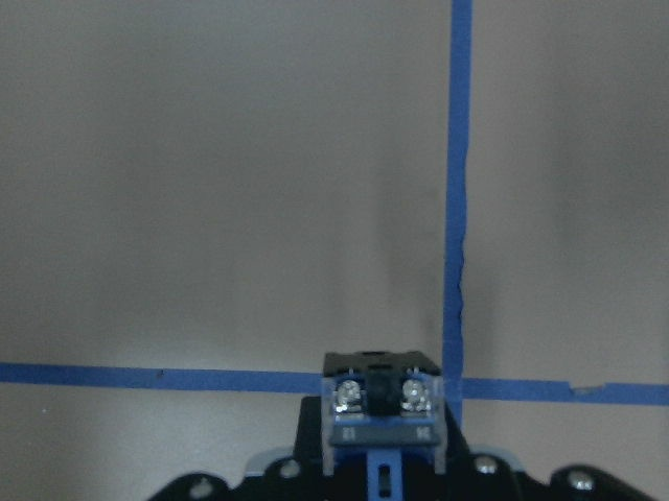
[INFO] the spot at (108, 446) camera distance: 23.7cm.
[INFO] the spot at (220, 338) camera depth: 23.5cm.
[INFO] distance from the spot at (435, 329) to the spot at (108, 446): 16.9cm.
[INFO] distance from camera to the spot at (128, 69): 24.1cm.
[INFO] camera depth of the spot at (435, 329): 23.0cm.
